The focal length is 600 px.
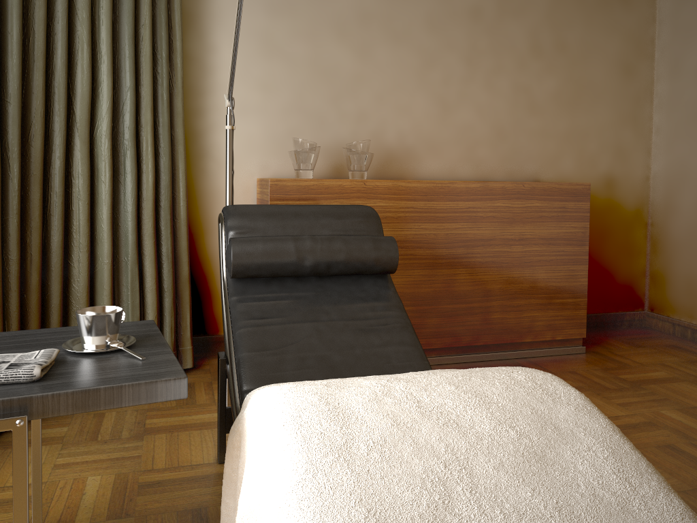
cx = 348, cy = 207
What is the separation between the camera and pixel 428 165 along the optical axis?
334cm

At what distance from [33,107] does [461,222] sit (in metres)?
1.90

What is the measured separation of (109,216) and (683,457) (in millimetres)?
2247

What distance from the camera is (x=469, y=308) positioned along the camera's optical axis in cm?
295

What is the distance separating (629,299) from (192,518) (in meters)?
3.09

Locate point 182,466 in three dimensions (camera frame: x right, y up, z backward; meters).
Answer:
(-0.51, -0.80, -1.86)

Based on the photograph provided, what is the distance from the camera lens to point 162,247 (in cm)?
265

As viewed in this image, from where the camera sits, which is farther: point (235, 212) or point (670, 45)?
point (670, 45)

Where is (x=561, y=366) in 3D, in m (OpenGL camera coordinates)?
(1.04, -0.78, -2.93)

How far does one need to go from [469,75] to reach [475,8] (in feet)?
1.23

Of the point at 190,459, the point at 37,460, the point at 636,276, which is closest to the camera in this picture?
the point at 37,460

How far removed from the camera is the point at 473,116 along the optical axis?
340cm

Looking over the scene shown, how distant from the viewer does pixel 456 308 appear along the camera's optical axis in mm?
2934

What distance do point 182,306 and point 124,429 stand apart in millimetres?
703

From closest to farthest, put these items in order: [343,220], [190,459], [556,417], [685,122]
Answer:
[556,417], [190,459], [343,220], [685,122]

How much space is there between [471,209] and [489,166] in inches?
23.7

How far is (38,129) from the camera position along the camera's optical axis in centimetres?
217

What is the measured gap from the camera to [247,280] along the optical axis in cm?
195

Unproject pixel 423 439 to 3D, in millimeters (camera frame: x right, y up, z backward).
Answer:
(119, -367, -950)

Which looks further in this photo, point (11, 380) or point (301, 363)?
point (301, 363)

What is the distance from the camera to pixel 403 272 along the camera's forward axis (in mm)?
2849

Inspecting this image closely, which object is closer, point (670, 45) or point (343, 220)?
point (343, 220)

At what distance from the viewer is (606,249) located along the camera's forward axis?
3.69m
